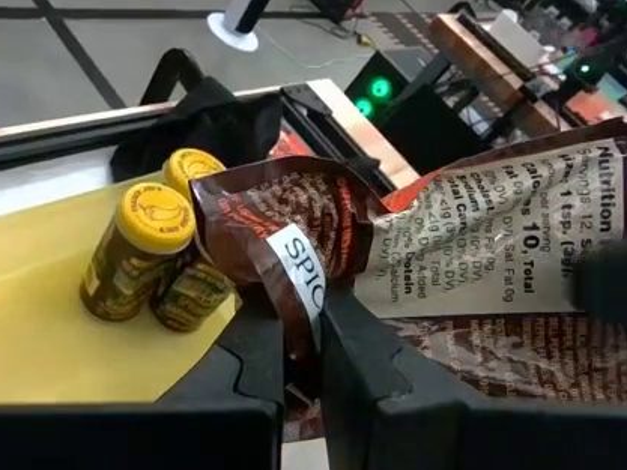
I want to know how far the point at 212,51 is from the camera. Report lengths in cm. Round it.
232
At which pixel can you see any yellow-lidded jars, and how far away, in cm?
151,251, 28 cm
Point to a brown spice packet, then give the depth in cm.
474,236, 12 cm
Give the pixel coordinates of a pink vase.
no pink vase in view
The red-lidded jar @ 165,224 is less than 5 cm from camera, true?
no red-lidded jar in this image
